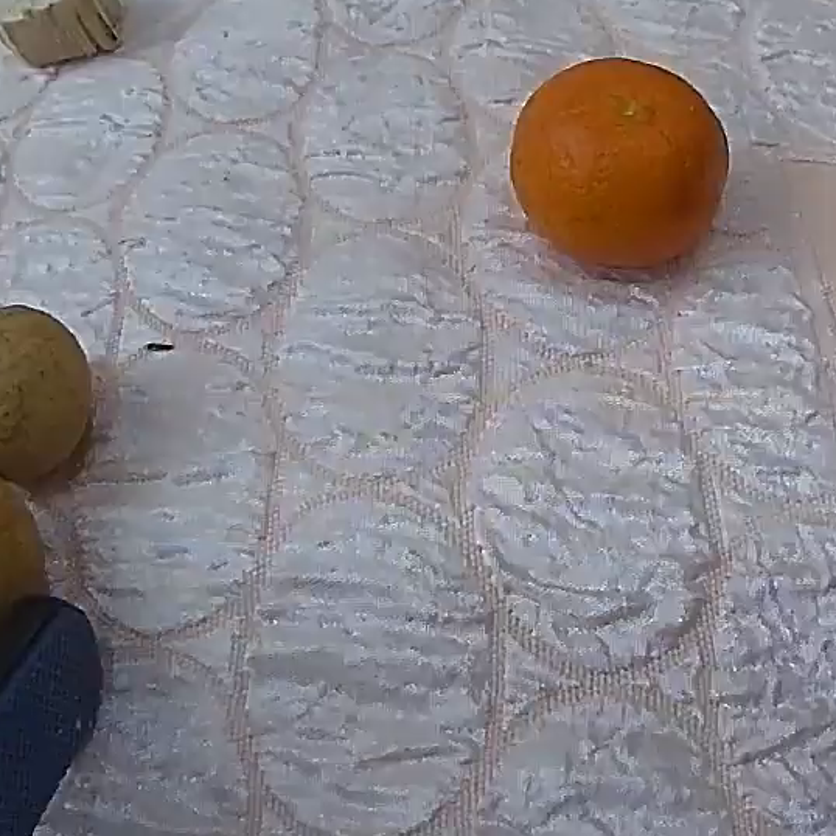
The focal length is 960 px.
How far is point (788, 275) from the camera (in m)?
0.144
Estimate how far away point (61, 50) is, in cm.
17.7
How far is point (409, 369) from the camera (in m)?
0.135
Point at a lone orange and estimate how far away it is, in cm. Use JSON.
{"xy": [619, 185], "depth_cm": 13.0}
